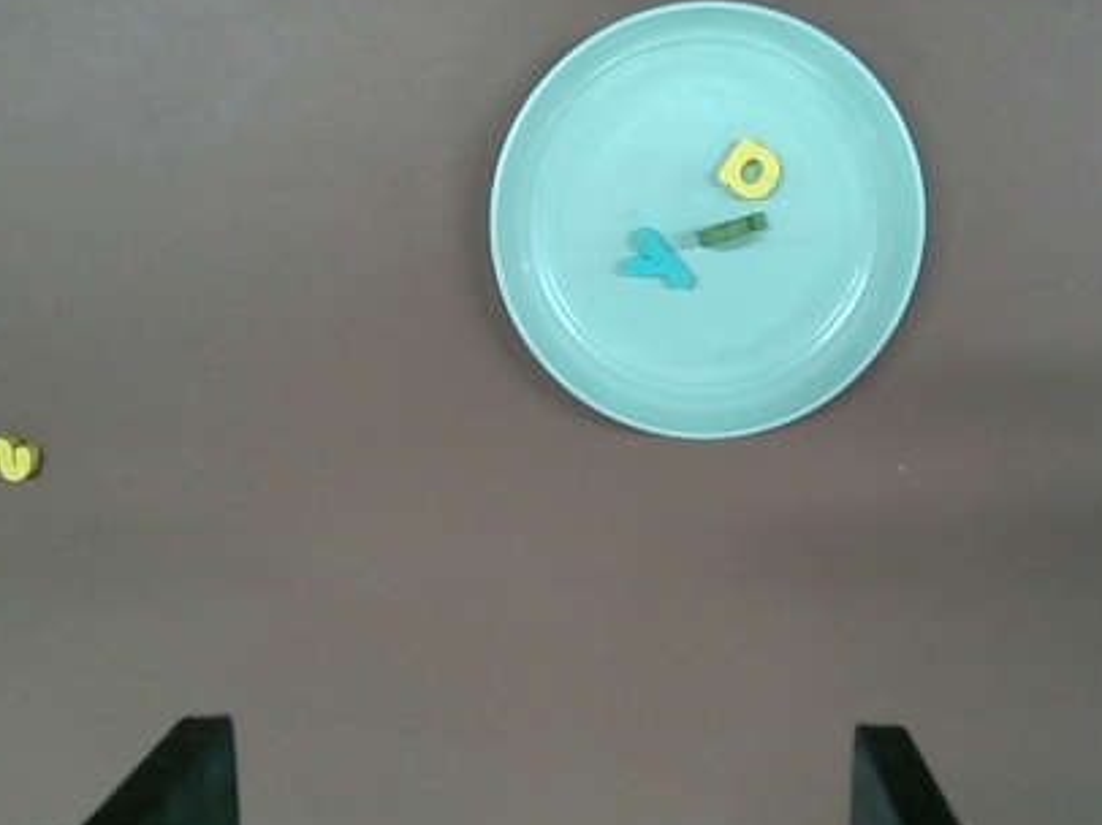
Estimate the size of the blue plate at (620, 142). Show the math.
Physical size ≈ 19.9 cm
Edge pixels: (553, 374), (862, 65)
Size in pixels = √((862 − 553)² + (374 − 65)²) = 437 px
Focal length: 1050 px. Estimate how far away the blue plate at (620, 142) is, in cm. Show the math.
Depth = focal length × physical size / size in pixels = 1050 × 19.9 / 437 = 47.8 cm
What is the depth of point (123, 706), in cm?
56.0
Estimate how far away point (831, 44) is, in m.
0.465
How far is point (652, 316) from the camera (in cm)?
50.6
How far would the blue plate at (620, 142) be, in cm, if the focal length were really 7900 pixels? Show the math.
Depth = focal length × physical size / size in pixels = 7900 × 19.9 / 437 = 359.7 cm
